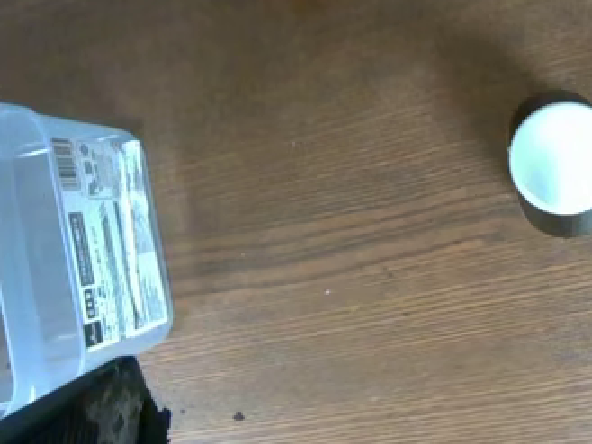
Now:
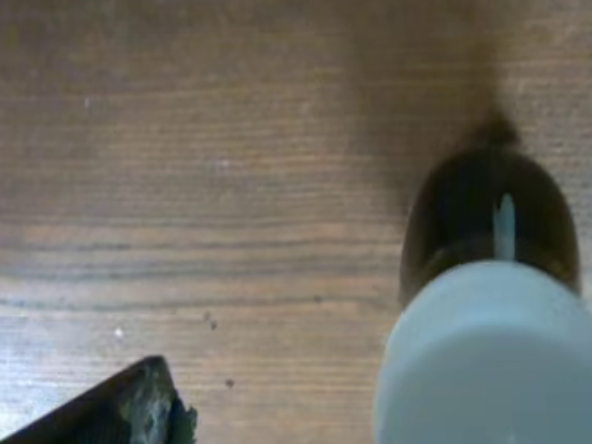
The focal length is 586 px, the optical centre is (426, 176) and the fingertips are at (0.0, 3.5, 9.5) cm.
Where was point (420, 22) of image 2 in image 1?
[491, 50]
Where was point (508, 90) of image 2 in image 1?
[555, 79]
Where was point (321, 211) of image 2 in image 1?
[449, 182]
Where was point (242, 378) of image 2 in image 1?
[413, 309]
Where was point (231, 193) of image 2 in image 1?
[389, 182]
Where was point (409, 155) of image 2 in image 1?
[500, 133]
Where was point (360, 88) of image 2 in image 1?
[461, 98]
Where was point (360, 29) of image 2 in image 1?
[455, 63]
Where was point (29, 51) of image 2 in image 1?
[257, 120]
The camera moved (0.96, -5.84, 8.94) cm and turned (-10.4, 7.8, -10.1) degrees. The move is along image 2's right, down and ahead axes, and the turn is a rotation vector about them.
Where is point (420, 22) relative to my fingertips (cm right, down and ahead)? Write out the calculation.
In image 1: (491, 50)
Lens distortion: small
Corrected for the turn = (491, 50) rotated by (10.4, -7.8, 10.1) degrees = (444, -58)
Disparity in y = -58 - 22 = -80 px
Pixels from centre = -58 - 176 = -234 px
Depth = (focal length * move down - pixels from centre * move ahead) / disparity = (586 * (-5.84) - (-234) * 8.94) / (-80) = (-3422.24 - (-2091.96)) / (-80) = -1330.28 / (-80) = 16.6 cm
Right of the camera = (x - centre x) * depth / focal length = (420 - 426) * 16.6 / 586 = -0.2 cm
Down from the camera = (y - centre y) * depth / focal length = (22 - 176) * 16.6 / 586 = -4.4 cm
Offset = (right, down, depth) - fingertips = (-0.2, -4.4, 16.6) - (0.0, 3.5, 9.5) = (-0.2, -7.9, 7.1) cm
Would the fingertips close on that exact spot? no
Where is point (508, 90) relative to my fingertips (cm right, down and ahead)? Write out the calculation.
In image 1: (555, 79)
Lens distortion: small
Corrected for the turn = (555, 79) rotated by (10.4, -7.8, 10.1) degrees = (502, -13)
Disparity in y = -13 - 90 = -103 px
Pixels from centre = -13 - 176 = -189 px
Depth = (focal length * move down - pixels from centre * move ahead) / disparity = (586 * (-5.84) - (-189) * 8.94) / (-103) = (-3422.24 - (-1689.66)) / (-103) = -1732.58 / (-103) = 16.8 cm
Right of the camera = (x - centre x) * depth / focal length = (508 - 426) * 16.8 / 586 = 2.4 cm
Down from the camera = (y - centre y) * depth / focal length = (90 - 176) * 16.8 / 586 = -2.5 cm
Offset = (right, down, depth) - fingertips = (2.4, -2.5, 16.8) - (0.0, 3.5, 9.5) = (2.4, -6.0, 7.3) cm
Would the fingertips close on that exact spot? no
